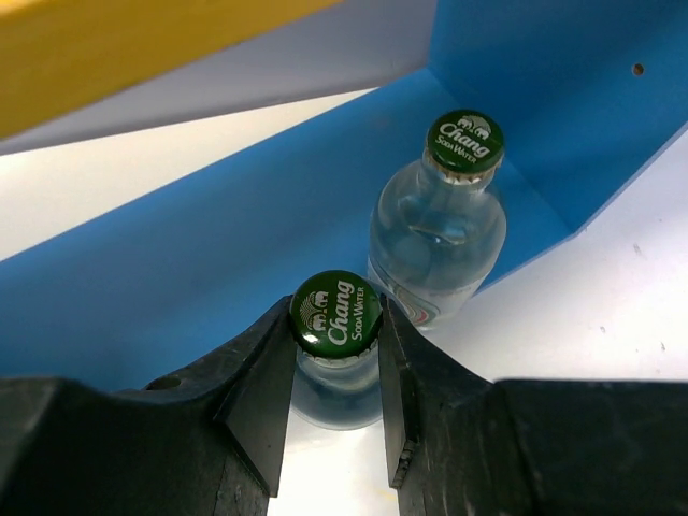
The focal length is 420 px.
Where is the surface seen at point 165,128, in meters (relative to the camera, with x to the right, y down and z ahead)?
(-0.163, -0.111, 0.365)

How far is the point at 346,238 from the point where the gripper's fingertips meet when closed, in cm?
17.0

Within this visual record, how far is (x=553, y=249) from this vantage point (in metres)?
0.321

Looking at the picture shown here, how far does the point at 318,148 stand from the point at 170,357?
7.65 inches

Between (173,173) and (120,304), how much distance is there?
115 millimetres

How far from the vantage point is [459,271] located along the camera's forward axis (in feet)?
0.629

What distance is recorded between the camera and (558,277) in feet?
1.022

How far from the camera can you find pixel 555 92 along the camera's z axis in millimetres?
268

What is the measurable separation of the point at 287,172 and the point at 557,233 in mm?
213

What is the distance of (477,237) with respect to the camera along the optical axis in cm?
18.2

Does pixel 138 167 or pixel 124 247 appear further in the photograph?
pixel 138 167

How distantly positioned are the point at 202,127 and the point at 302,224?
13.4cm

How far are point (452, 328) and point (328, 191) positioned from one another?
139mm

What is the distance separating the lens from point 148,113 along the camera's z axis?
1.179 ft

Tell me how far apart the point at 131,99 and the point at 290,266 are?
19.7 cm

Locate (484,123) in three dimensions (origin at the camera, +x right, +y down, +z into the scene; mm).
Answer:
(46, -46, 146)

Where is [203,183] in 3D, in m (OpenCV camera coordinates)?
(-0.119, -0.058, 0.337)

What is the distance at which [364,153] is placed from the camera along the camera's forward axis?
13.66 inches

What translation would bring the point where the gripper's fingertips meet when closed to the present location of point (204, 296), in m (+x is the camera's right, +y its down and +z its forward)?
(-0.100, 0.010, 0.150)

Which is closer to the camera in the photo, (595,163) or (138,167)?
(595,163)

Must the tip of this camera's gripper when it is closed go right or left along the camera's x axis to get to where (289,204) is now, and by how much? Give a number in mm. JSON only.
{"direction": "left", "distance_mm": 44}

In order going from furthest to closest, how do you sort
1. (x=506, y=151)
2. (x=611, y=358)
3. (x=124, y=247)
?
(x=506, y=151) > (x=124, y=247) > (x=611, y=358)

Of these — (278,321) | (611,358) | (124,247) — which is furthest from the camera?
(124,247)

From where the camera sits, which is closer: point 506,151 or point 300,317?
point 300,317

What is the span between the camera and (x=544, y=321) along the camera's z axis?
298mm

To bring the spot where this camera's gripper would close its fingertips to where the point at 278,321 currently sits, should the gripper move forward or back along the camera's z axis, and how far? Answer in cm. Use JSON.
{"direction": "back", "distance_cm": 2.9}

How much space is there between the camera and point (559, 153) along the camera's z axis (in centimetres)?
28.8
